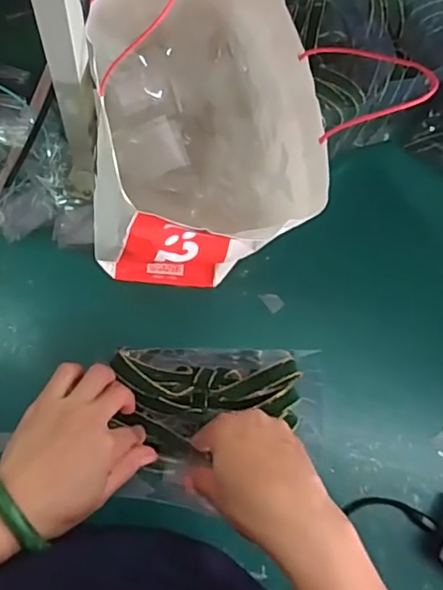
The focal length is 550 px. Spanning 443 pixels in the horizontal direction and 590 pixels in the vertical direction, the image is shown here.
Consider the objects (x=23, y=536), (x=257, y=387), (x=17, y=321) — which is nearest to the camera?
(x=23, y=536)

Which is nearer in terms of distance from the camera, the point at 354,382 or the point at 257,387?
the point at 257,387

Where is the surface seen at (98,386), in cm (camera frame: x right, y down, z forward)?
(-10.3, 7.4, 46.8)

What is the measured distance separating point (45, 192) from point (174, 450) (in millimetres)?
357

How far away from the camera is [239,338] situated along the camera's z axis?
2.367 feet

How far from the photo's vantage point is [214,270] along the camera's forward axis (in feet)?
2.316

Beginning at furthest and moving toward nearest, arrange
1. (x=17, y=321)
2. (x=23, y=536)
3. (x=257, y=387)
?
1. (x=17, y=321)
2. (x=257, y=387)
3. (x=23, y=536)

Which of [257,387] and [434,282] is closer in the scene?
[257,387]

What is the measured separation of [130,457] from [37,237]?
1.090ft

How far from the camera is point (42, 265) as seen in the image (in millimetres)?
681

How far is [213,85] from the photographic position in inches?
27.19

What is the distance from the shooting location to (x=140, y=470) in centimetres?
48.8

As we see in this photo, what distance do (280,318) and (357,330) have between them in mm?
95

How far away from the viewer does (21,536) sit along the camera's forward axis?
0.390m

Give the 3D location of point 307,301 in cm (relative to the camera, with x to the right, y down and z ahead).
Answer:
(10.8, 0.4, 72.0)

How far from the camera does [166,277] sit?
70.6 cm

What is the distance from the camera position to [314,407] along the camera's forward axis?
69.8 cm

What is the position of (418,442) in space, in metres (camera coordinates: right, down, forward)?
(0.227, 0.165, 0.712)

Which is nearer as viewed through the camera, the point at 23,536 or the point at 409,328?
the point at 23,536

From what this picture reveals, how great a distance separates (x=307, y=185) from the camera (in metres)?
0.573

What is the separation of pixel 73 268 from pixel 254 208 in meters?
0.243

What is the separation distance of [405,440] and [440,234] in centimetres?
27.2

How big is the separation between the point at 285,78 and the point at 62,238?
340 mm
